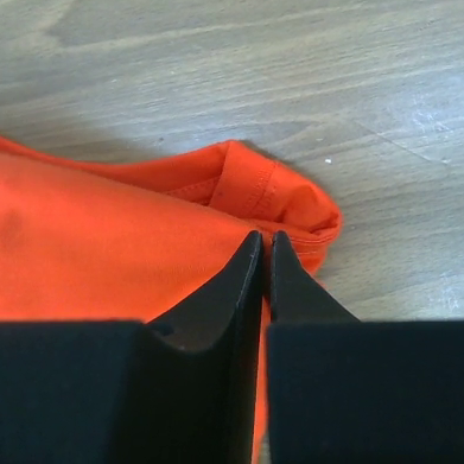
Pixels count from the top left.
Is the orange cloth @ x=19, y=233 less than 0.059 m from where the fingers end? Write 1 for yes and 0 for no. 0
